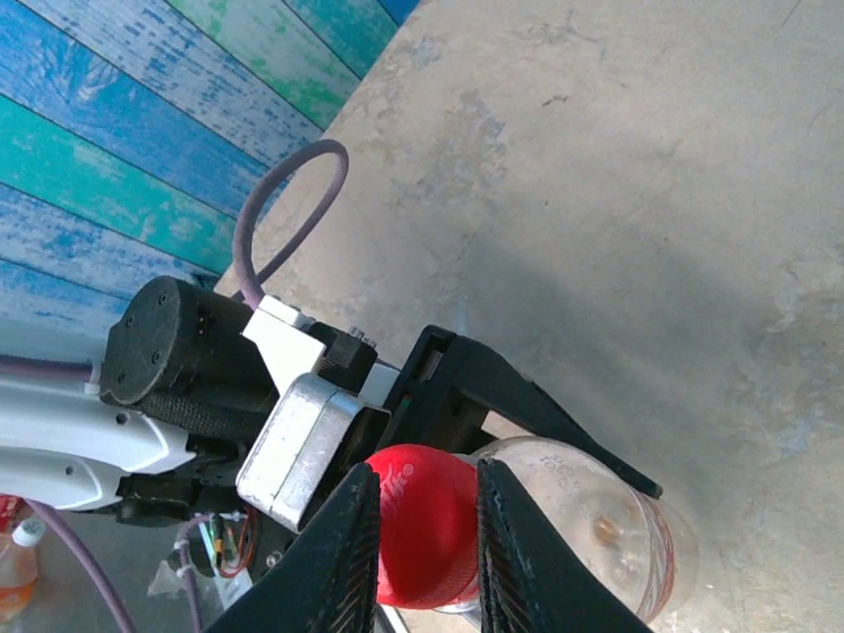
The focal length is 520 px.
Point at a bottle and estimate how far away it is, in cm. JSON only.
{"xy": [24, 576], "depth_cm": 64.7}
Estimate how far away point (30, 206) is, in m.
0.537
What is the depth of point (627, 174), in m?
0.366
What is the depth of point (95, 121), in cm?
52.6
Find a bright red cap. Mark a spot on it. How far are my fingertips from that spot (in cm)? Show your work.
Where the fingertips would meet: pixel (430, 489), depth ≈ 9.6 cm
Bright red cap: pixel (429, 488), depth ≈ 10.1 cm
Forward = object depth - fingertip depth = 10.1 - 9.6 = 0.5 cm
Right of the fingertips ≈ 0.0 cm
Down from the fingertips ≈ 0.2 cm
Total distance = √(forward² + right² + down²) = √(0.5² + 0.0² + 0.2²) = 0.5 cm
